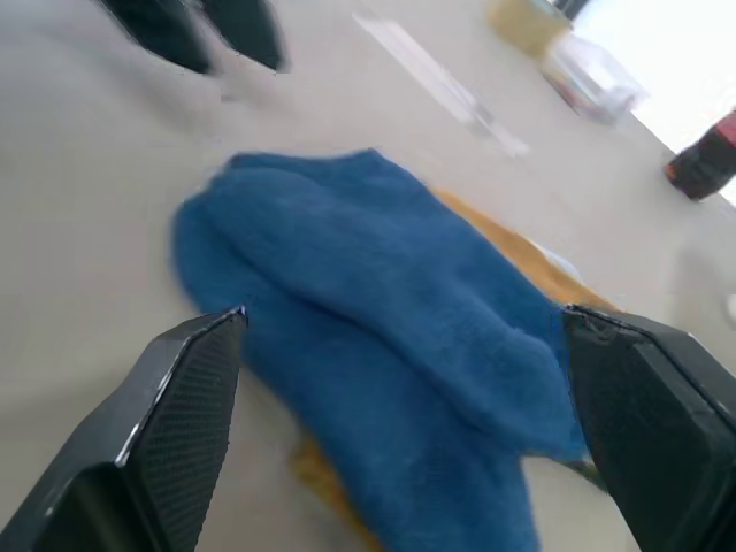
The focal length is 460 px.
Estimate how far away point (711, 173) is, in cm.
52.3
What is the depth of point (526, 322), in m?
0.196
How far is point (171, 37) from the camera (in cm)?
16.3
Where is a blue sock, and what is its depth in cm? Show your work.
Pixel: (380, 299)
Edge pixels: (257, 154), (529, 502)
Size in pixels = sqrt((529 - 257)^2 + (502 - 154)^2) = 442 px
Real size ≈ 17.1 cm
Depth = focal length * real size / size in pixels = 460 * 17.1 / 442 = 17.8 cm
